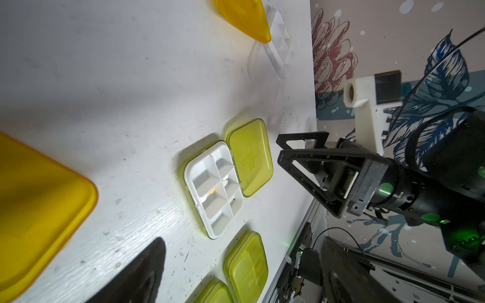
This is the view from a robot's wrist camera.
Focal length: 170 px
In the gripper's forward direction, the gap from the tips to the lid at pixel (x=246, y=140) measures 0.17 m.
